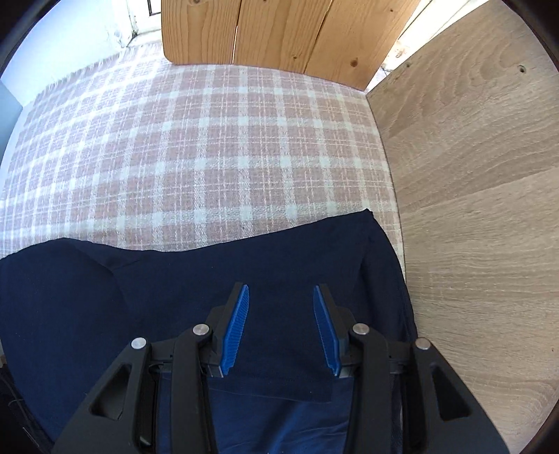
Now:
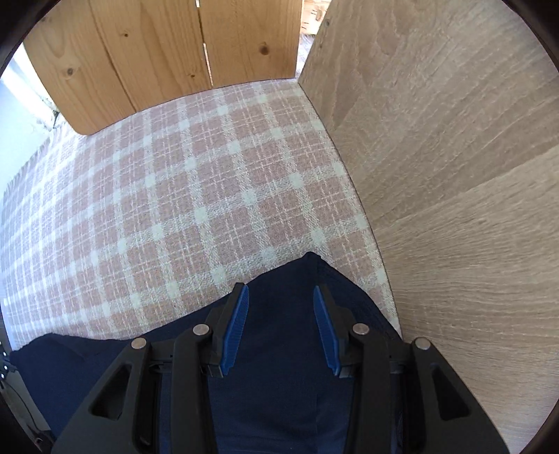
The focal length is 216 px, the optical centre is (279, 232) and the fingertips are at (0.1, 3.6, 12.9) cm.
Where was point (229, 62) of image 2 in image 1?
[326, 60]
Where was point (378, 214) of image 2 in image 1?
[408, 203]
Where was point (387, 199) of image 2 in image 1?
[417, 193]
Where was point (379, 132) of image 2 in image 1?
[423, 149]
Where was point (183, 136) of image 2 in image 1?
[277, 99]
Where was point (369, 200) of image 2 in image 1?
[402, 192]
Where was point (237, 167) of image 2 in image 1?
[318, 138]
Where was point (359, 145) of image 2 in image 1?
[405, 153]
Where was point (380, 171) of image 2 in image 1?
[417, 173]
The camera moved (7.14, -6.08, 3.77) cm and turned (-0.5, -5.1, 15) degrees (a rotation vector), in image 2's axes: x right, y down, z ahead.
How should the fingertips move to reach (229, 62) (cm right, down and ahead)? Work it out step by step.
Same point in image 1: (326, 60)
Lens distortion: too large to triangulate
Depth ~ 17.3 cm
Right of the camera ~ -5.4 cm
Down from the camera ~ -18.3 cm
From the fingertips = (right, down, depth) - fingertips = (-5.4, -18.3, 17.3) - (0.1, 3.6, 12.9) = (-5.5, -21.9, 4.4) cm
If I closed now, would that point be between the fingertips? no
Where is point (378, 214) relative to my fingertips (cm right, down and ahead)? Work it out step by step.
Same point in image 1: (408, 203)
Lens distortion: too large to triangulate
Depth ~ 16.6 cm
Right of the camera ~ 8.3 cm
Down from the camera ~ -1.5 cm
From the fingertips = (right, down, depth) - fingertips = (8.3, -1.5, 16.6) - (0.1, 3.6, 12.9) = (8.2, -5.1, 3.7) cm
If I closed now, would that point be between the fingertips? no
